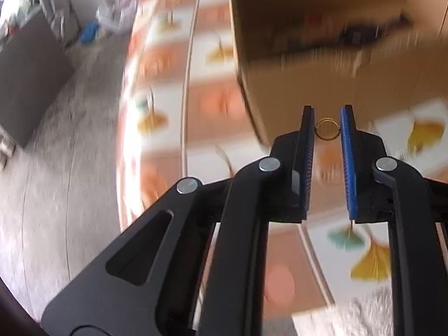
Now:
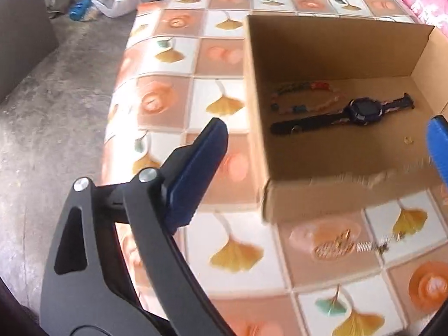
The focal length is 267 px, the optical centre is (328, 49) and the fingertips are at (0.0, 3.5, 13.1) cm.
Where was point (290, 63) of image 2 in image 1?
[279, 1]
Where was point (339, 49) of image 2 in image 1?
out of view
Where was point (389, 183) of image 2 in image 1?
[378, 69]
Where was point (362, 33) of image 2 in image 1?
out of view
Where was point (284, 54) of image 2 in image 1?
out of view
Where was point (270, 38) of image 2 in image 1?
out of view
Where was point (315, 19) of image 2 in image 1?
out of view
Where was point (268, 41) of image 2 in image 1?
out of view
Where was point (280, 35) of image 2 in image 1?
out of view
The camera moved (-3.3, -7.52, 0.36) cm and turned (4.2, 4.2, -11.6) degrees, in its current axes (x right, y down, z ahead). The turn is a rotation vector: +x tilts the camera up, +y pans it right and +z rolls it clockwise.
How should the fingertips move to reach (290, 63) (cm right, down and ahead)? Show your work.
In image 1: (279, 1)
Lens distortion: small
Without the rotation = (279, 1) rotated by (-4.2, -4.2, 11.6) degrees = (268, 9)
Disparity in y = 9 − 63 = -54 px
Pixels from centre = 9 − 49 = -40 px
Depth = (focal length × move down − pixels from centre × move ahead) / disparity = (267 × (-7.52) − (-40) × 0.36) / (-54) = (-2007.84 − (-14.4)) / (-54) = -1993.44 / (-54) = 36.9 cm
Right of the camera = (x − centre x) × depth / focal length = (290 − 328) × 36.9 / 267 = -5.3 cm
Down from the camera = (y − centre y) × depth / focal length = (63 − 49) × 36.9 / 267 = 1.9 cm
From the fingertips = (right, down, depth) − fingertips = (-5.3, 1.9, 36.9) − (0.0, 3.5, 13.1) = (-5.3, -1.6, 23.8) cm
Is that point where the fingertips would close? no
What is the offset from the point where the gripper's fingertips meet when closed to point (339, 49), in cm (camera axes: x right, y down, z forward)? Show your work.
In image 1: out of view, so can't triangulate
Estimated depth ≈ 38.7 cm
Right of the camera = (x − centre x) × depth / focal length = (339 − 328) × 38.7 / 267 = 1.6 cm
Down from the camera = (y − centre y) × depth / focal length = (49 − 49) × 38.7 / 267 = 0.0 cm
From the fingertips = (right, down, depth) − fingertips = (1.6, 0.0, 38.7) − (0.0, 3.5, 13.1) = (1.6, -3.5, 25.6) cm
Is that point where the fingertips would close? no
